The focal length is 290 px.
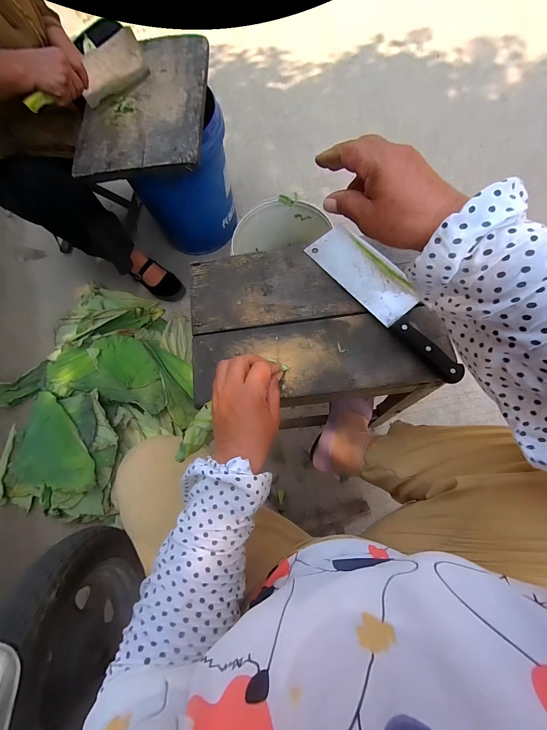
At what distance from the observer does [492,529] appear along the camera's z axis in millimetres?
332

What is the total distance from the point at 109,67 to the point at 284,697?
3.619 ft

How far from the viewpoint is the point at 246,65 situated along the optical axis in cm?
145.7

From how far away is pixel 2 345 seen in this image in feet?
3.254

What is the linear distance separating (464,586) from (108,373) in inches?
36.05

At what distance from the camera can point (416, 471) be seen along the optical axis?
420mm

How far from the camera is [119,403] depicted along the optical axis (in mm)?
861

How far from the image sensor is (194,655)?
27.0cm

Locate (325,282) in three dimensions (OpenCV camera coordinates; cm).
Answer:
(7.9, -12.5, 44.8)

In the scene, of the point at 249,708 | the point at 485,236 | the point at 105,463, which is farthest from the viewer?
the point at 105,463

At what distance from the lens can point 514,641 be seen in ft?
0.615

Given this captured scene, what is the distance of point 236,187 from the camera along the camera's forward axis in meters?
1.170

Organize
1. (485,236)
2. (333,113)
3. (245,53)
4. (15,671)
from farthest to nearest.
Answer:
(245,53)
(333,113)
(15,671)
(485,236)

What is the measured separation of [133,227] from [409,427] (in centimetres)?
119.7

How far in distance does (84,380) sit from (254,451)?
2.455ft

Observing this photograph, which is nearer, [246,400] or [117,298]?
[246,400]

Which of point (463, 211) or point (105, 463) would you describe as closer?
point (463, 211)

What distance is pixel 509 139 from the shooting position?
3.993ft

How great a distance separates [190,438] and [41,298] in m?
1.054

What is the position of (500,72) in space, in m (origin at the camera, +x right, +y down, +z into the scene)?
(1.056, -1.360, 1.367)

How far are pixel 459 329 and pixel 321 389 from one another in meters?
0.175

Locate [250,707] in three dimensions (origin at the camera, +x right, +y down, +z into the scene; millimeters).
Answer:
(-15, 219, 188)

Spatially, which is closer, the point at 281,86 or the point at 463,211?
the point at 463,211
